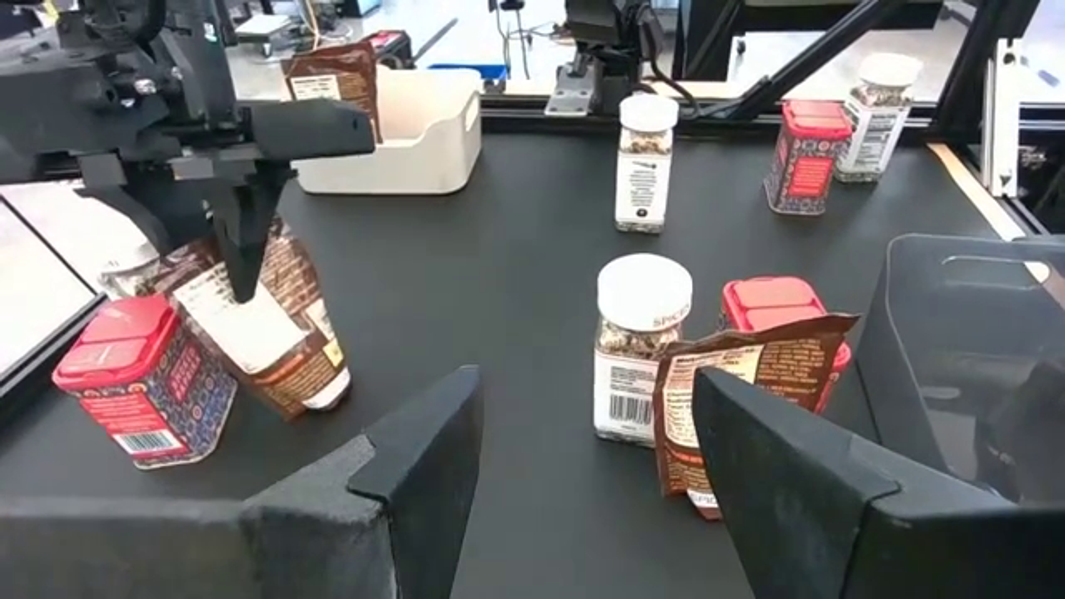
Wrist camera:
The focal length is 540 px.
Is the brown packet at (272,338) farther from the camera or closer to it than the brown pouch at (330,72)? Closer.
Compared to the white-lidded jar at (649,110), does the brown pouch lie to the left or the right in this wrist-camera image? Left.
Direction check: does moving the white-lidded jar to the brown packet mean going left or right in the image? Left.
Is the width of the white-lidded jar smaller than 0.02 m? True or false? False.
